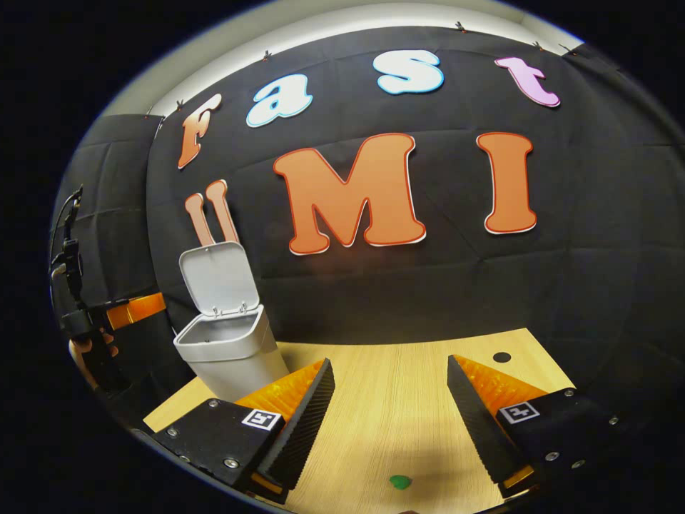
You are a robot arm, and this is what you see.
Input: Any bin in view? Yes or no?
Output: Yes
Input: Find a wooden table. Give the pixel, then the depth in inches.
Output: x=387, y=385, 20 inches
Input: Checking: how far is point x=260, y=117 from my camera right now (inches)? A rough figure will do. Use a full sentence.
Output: In camera coordinates, point x=260, y=117 has a depth of 22 inches.
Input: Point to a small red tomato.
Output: I can't tell, because I don't see any small red tomato.
